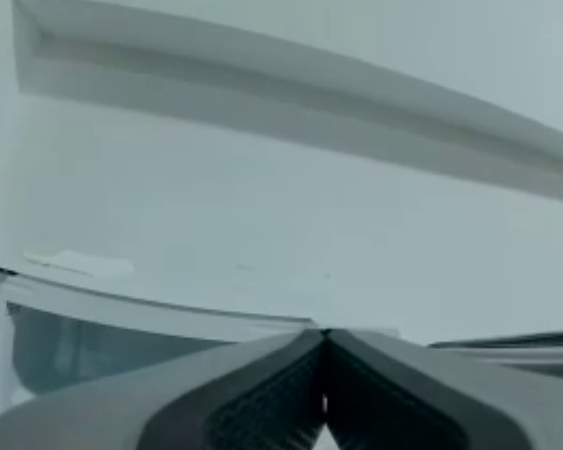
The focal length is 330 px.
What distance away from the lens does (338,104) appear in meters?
0.741

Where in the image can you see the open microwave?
(120, 327)

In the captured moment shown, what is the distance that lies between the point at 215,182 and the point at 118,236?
0.224 meters

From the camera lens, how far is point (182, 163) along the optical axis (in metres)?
0.670

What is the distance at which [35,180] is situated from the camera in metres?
0.610

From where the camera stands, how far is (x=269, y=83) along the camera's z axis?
712 mm

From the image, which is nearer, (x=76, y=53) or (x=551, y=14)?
(x=76, y=53)

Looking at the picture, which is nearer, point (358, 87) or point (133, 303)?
point (133, 303)

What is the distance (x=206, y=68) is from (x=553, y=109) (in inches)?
36.93

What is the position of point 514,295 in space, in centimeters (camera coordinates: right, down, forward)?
(65.4, 22.4, 79.7)

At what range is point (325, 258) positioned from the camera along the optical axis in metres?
0.710

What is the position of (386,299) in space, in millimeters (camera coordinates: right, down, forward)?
(237, 177, 728)

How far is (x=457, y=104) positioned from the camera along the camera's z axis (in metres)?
0.679

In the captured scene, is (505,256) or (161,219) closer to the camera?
(161,219)

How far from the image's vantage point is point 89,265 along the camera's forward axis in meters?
0.448

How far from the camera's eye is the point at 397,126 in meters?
0.764

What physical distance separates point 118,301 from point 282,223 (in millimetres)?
423

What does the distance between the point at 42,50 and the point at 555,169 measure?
60.27 inches
